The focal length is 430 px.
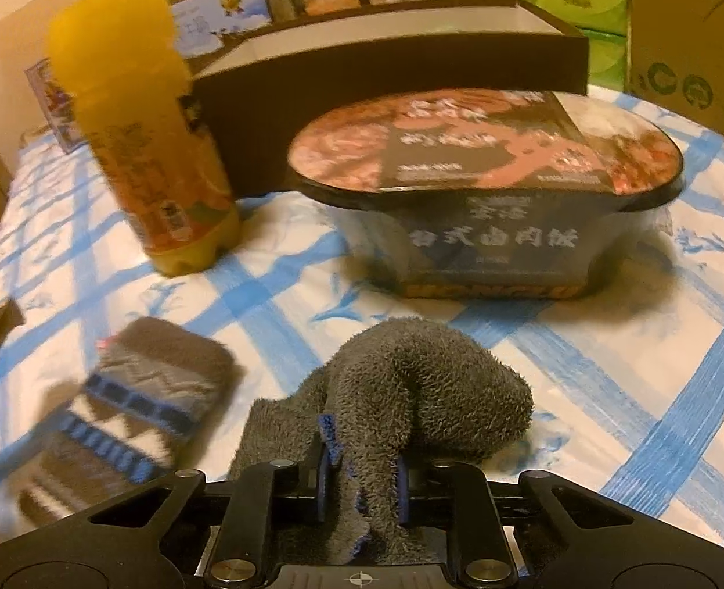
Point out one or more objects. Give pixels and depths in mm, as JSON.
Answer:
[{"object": "grey fuzzy sock", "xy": [420, 379], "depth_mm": 123}, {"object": "dark open box", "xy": [389, 84], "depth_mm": 287}, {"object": "sealed rice bowl", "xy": [482, 183], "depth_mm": 170}]

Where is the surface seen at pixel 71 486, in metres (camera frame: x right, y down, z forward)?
(-0.151, 0.094, 0.171)

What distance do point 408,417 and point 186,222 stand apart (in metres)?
0.242

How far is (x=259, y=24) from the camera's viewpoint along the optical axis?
72.9 centimetres

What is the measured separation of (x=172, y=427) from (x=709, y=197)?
41.9 cm

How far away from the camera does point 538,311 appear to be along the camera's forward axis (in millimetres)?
225

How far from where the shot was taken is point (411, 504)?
0.086 meters

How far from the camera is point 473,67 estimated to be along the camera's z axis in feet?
0.886

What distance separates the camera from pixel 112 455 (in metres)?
0.181

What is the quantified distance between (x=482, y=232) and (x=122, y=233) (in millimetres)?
356

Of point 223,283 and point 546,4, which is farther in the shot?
point 546,4

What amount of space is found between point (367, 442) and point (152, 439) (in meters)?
0.129

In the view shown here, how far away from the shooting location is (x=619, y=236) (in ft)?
0.608

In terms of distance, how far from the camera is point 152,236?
29.5cm

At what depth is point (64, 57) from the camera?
0.200m

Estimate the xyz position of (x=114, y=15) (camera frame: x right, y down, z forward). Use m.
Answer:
(-0.148, -0.175, 0.193)

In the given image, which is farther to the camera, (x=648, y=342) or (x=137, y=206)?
(x=137, y=206)

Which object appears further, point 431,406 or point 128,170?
point 128,170
